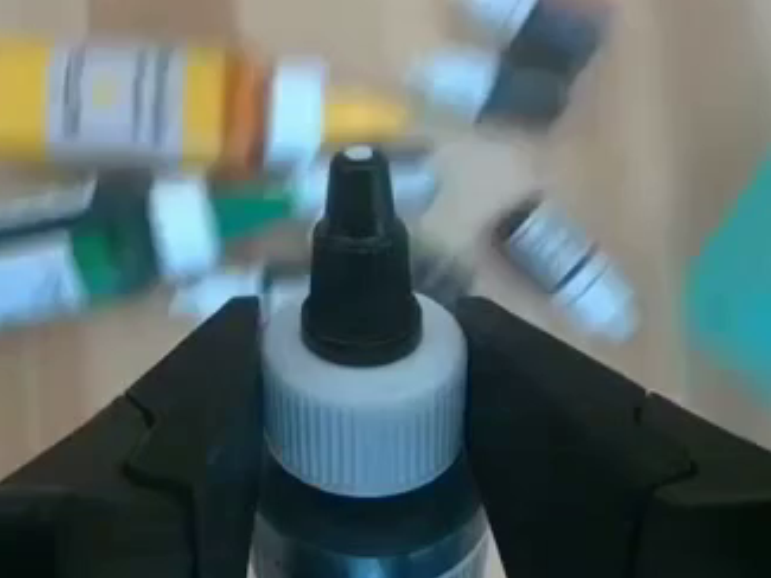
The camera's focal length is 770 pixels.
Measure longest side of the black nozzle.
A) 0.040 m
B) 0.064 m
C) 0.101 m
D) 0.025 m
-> D
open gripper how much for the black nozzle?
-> 0.011 m
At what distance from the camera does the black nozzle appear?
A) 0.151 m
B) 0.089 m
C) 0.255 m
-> B
